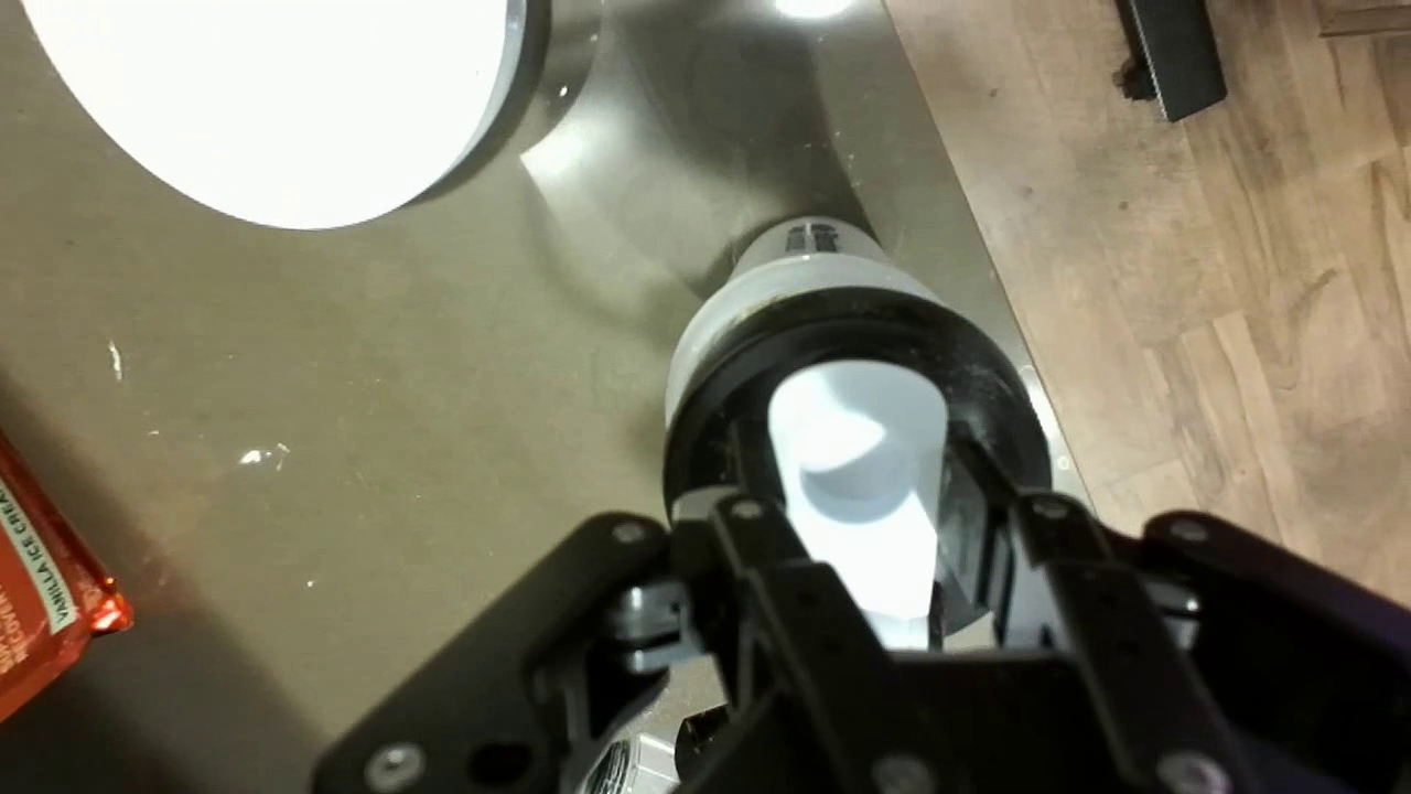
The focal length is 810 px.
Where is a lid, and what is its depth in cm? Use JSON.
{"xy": [301, 108], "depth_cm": 27.4}
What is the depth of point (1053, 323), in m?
1.33
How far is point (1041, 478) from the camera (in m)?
0.18
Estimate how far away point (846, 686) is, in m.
0.08
